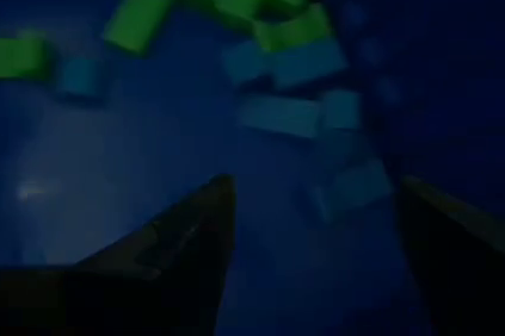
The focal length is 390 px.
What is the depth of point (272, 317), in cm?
27.2
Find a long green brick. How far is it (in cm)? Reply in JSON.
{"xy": [134, 25], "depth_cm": 28.7}
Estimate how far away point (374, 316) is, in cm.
27.6
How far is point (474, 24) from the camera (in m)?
0.190
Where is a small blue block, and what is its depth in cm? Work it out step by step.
Pixel: (277, 114)
Edge pixels: (239, 109), (319, 120)
Apparent size = √((319 - 239)² + (120 - 109)²) = 81 px
Physical size ≈ 6.2 cm
Depth = focal length × physical size / apparent size = 390 × 6.2 / 81 = 29.9 cm
